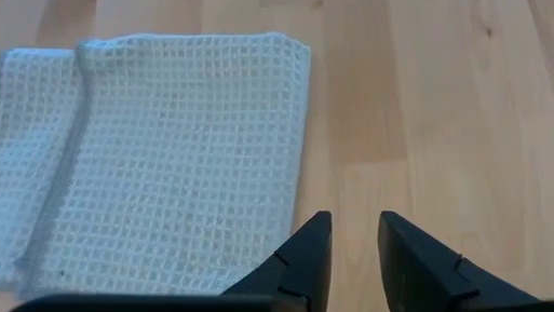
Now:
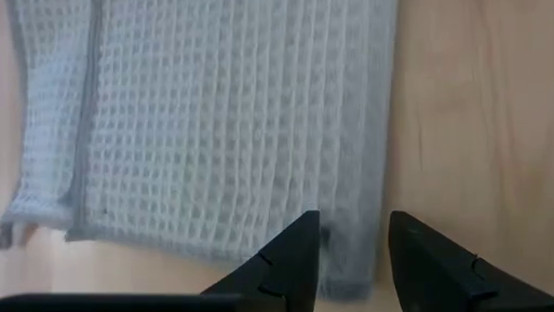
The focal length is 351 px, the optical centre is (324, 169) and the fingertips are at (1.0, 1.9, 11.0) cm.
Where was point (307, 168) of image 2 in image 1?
[244, 253]
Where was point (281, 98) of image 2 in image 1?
[228, 207]
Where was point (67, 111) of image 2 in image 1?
[33, 189]
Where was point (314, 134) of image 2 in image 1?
[249, 232]
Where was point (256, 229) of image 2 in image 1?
[202, 289]
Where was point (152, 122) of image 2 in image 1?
[123, 206]
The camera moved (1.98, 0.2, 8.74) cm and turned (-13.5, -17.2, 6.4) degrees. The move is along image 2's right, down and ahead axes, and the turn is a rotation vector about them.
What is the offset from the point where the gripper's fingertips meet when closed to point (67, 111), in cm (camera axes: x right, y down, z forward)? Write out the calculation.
Match in image 1: (33, 189)
Lens distortion: small
Corrected for the turn = (33, 189) rotated by (13.5, 17.2, -6.4) degrees = (177, 131)
Shift in x = 177 − 67 = 110 px
Pixels from centre = 177 − 324 = -147 px
Depth = (focal length × move right − pixels from centre × move ahead) ÷ shift = (351 × 1.98 − (-147) × 8.74) ÷ 110 = (694.98 − (-1284.78)) ÷ 110 = 1979.76 ÷ 110 = 18.0 cm
Right of the camera = (x − centre x) × depth ÷ focal length = (67 − 324) × 18.0 ÷ 351 = -13.2 cm
Down from the camera = (y − centre y) × depth ÷ focal length = (111 − 169) × 18.0 ÷ 351 = -3.0 cm
Offset = (right, down, depth) − fingertips = (-13.2, -3.0, 18.0) − (1.0, 1.9, 11.0) = (-14.2, -4.9, 7.0) cm
Would the fingertips close on that exact spot? no
